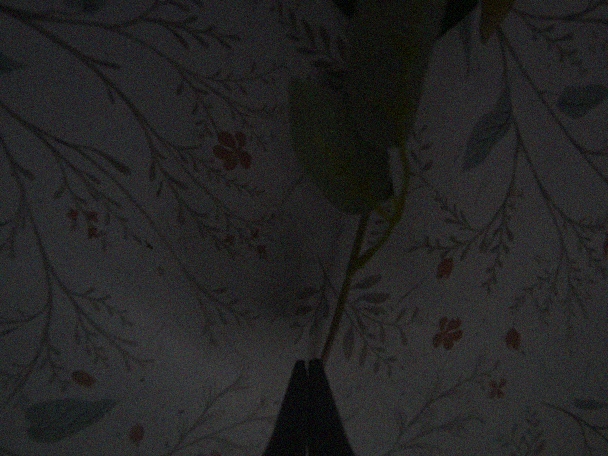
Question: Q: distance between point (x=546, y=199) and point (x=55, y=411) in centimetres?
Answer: 23.5 cm

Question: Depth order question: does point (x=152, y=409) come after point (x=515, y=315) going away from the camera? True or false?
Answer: false

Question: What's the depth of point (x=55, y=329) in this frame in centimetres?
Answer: 9.9 cm

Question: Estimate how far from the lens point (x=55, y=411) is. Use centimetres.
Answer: 10.2 cm

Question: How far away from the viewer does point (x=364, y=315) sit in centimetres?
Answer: 11.8 cm

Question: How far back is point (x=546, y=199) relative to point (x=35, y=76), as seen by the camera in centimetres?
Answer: 3.8 cm

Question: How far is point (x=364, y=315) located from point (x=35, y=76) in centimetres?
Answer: 15.1 cm

